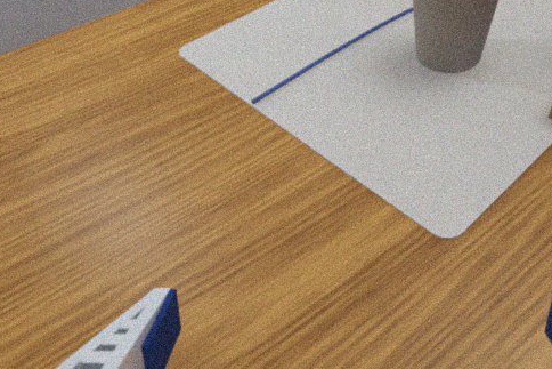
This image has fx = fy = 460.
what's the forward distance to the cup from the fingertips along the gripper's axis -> around 9.8 in
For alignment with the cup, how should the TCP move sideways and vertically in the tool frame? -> right 3.2 in, up 2.3 in
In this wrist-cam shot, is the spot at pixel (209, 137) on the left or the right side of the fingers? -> left
